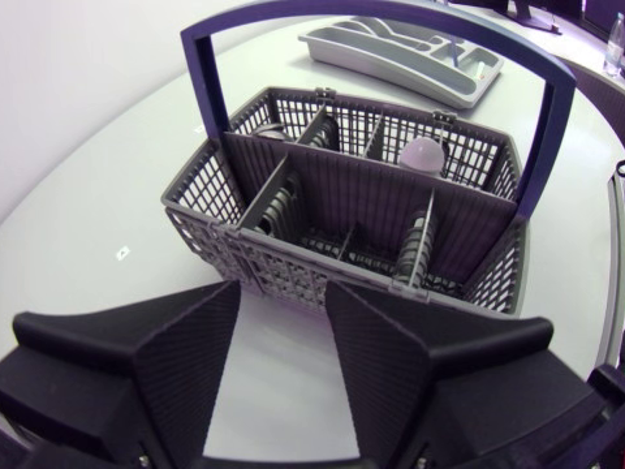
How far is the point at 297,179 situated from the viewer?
21.1cm

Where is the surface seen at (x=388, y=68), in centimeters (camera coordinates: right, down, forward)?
(13.1, -26.7, 41.7)

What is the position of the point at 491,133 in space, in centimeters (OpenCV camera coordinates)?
(14.0, -7.4, 18.8)

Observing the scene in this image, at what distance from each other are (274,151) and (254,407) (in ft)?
0.648

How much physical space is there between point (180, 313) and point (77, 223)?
0.415 m

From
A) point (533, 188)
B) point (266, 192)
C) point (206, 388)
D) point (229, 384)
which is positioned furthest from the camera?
point (229, 384)

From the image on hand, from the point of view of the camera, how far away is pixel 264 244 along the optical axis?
6.55 inches

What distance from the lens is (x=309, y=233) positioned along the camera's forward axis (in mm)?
256

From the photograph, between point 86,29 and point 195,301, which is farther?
point 86,29

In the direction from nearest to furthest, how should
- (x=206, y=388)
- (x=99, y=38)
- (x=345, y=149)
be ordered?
(x=206, y=388), (x=345, y=149), (x=99, y=38)

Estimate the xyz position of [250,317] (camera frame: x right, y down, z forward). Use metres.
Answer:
(-0.053, 0.073, 0.248)

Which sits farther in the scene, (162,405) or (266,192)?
(266,192)

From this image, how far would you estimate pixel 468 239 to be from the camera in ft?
0.624

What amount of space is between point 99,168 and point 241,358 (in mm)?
410

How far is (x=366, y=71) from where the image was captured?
458 mm

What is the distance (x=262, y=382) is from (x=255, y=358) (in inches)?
0.84

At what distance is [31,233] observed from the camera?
1.084ft

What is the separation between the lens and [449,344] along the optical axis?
0.042 metres

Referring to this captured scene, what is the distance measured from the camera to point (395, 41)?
55.0cm

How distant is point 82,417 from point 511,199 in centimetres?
21.0

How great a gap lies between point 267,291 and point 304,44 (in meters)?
0.604

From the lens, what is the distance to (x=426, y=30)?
1.744 feet

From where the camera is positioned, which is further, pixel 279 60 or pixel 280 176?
pixel 279 60
